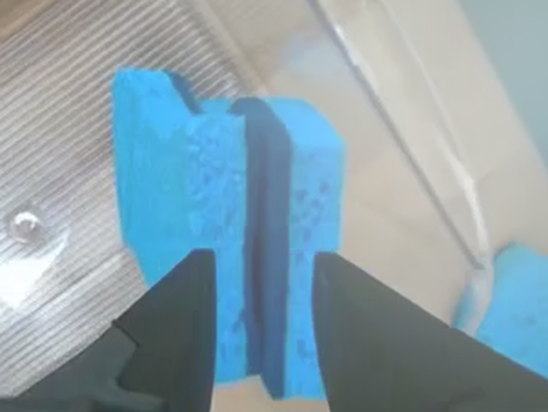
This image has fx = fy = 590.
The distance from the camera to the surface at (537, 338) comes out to 265 mm.
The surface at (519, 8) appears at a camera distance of 201 mm.
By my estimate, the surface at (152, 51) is 218 mm from the camera.
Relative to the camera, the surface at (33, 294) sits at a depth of 233 mm.
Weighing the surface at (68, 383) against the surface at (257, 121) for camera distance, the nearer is the surface at (68, 383).
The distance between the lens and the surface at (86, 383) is 60 mm.
